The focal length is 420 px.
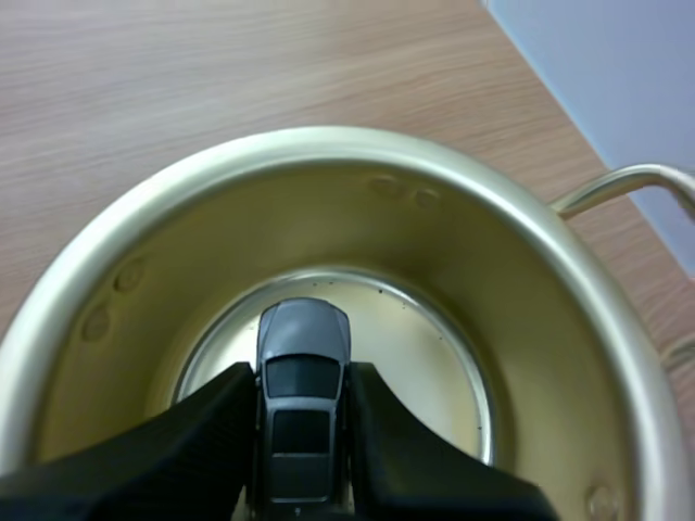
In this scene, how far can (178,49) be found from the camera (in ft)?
0.743

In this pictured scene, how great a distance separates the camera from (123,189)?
190mm

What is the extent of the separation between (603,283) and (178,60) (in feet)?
0.742

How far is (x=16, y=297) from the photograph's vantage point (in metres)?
0.166

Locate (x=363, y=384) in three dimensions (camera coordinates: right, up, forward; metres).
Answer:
(0.003, -0.028, 0.097)

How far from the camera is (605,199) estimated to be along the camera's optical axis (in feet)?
0.707

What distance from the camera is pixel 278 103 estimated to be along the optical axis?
0.219 metres

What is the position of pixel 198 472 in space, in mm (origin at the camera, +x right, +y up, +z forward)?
(-26, -36, 73)

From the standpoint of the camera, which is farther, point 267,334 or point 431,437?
point 267,334

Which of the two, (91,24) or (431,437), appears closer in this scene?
(431,437)

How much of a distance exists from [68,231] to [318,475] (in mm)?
154

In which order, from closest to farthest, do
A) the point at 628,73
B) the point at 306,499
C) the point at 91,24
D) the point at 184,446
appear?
the point at 184,446, the point at 306,499, the point at 628,73, the point at 91,24

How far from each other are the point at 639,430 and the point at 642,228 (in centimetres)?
15.1

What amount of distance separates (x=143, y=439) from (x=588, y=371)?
0.105m

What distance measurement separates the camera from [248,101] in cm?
21.8

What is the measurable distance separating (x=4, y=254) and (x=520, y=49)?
28.7cm

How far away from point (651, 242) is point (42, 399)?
0.824ft

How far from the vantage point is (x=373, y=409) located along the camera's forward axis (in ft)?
0.272

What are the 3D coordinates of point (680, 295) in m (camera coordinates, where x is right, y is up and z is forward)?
(0.158, -0.015, 0.199)

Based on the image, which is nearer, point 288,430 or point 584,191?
point 288,430

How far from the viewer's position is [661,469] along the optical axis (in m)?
0.093

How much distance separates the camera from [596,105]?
0.716 feet

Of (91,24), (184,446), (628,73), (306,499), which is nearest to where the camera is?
(184,446)
